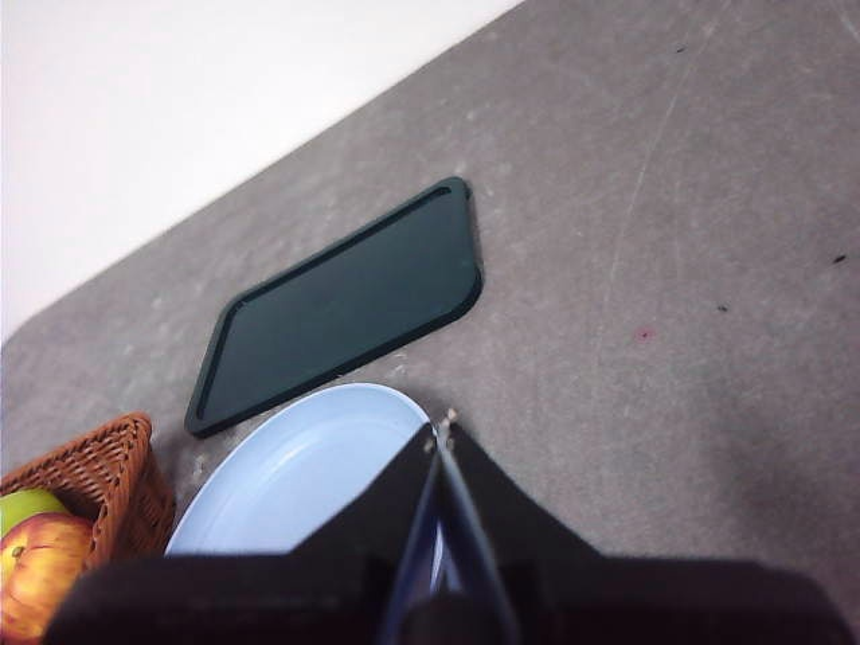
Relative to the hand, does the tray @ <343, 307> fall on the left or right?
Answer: Left.
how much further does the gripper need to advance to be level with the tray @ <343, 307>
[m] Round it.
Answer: 0.34m.
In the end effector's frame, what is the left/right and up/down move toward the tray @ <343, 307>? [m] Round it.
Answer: Left by 0.08m, down by 0.09m.
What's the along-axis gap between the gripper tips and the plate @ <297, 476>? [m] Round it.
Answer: 0.21m.
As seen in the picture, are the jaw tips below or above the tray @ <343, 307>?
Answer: Below.
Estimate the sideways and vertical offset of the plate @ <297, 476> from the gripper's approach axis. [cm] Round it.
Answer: Left by 9cm, down by 16cm.
